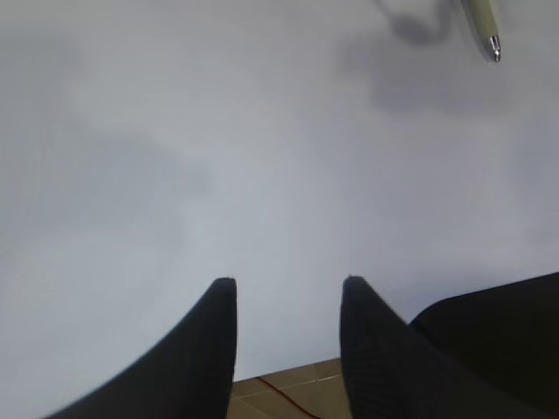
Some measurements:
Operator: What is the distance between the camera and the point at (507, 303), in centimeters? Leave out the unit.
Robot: 29.7
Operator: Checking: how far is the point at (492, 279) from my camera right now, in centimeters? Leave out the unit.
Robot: 30.1
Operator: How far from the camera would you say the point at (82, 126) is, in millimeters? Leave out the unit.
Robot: 319
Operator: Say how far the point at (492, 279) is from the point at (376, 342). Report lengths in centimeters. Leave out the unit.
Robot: 25.2
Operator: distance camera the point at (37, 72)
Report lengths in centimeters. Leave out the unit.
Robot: 31.9
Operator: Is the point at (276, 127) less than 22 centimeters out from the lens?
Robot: Nope.
